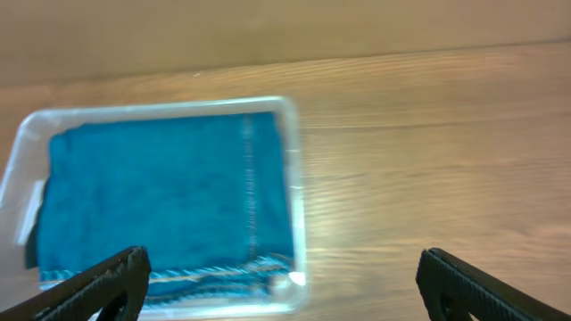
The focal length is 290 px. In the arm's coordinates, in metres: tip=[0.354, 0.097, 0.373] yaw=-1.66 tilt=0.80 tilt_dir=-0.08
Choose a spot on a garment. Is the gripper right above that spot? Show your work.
Garment: at (167, 185)
Going straight down, the gripper lands at: (285, 270)
Gap right in the picture ≈ -0.155 m
Gap up in the picture ≈ 0.103 m
Picture right, in the arm's axes = (cos(yaw), sin(yaw)) = (cos(-1.66), sin(-1.66)) = (-0.089, -0.996)
Picture up, in the arm's axes = (-sin(yaw), cos(yaw)) = (0.996, -0.089)
Move = gap right × picture right + gap up × picture up = -0.155 × (-0.089, -0.996) + 0.103 × (0.996, -0.089) = (0.116, 0.145) m
New position = tip + move = (0.354, 0.097) + (0.116, 0.145) = (0.470, 0.242) m
Distance to move = √(0.116² + 0.145²) = 0.186 m
Lined up (within 0.02 m)? 0.186 ≥ 0.02, so no
